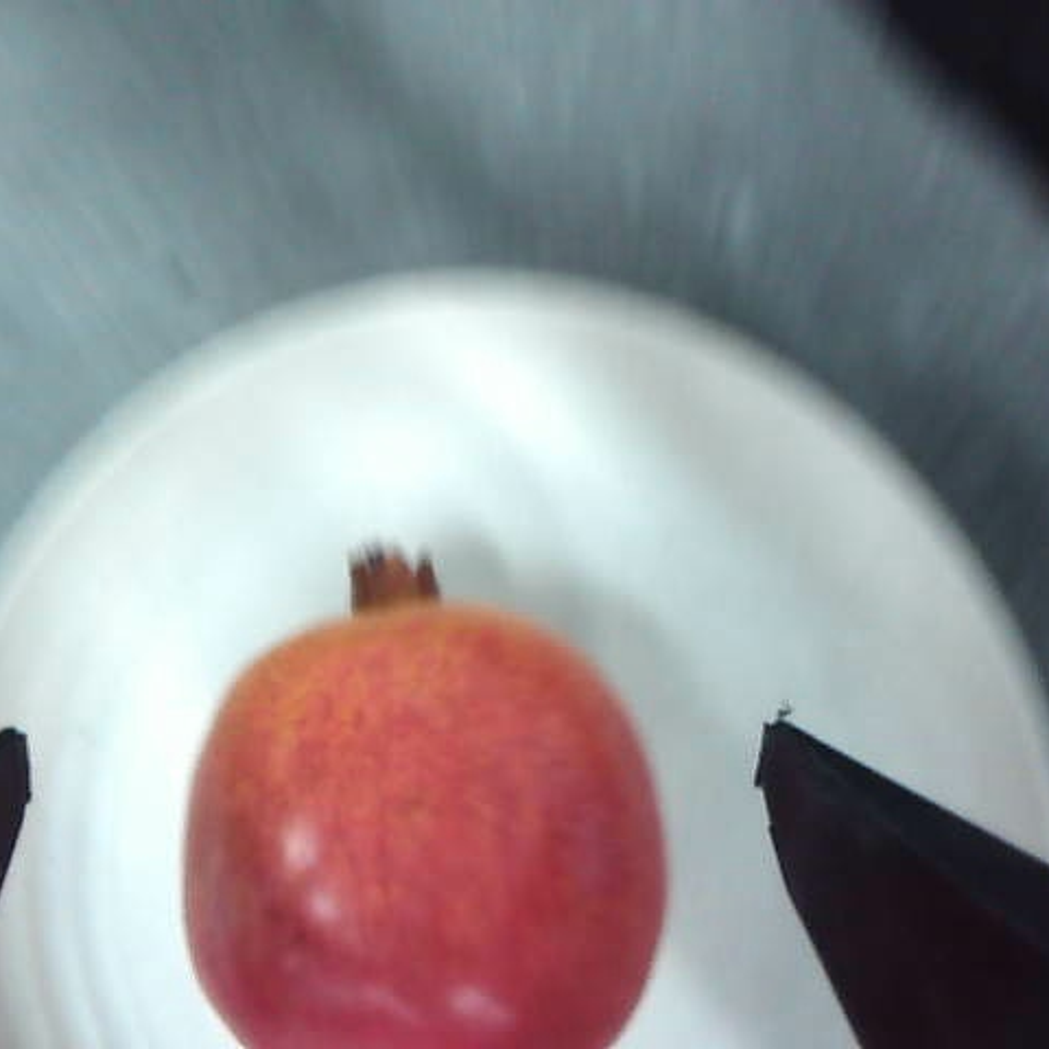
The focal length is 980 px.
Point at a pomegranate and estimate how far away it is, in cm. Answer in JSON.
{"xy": [427, 831], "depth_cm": 12.8}
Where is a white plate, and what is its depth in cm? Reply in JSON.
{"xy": [610, 470], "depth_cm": 19.9}
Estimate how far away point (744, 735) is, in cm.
19.1
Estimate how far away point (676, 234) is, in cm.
21.4
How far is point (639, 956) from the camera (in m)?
0.135
